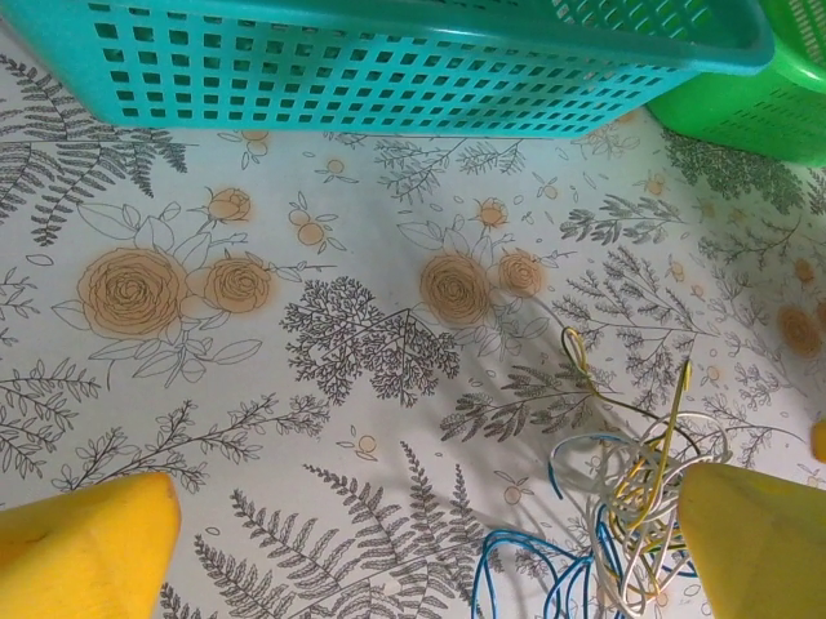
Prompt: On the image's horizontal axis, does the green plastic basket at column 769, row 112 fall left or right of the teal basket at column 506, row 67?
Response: right

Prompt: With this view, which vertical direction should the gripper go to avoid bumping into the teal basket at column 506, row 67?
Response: down

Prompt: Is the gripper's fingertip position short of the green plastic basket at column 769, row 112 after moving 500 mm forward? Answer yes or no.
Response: No

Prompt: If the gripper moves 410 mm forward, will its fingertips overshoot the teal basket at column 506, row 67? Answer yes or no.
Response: Yes

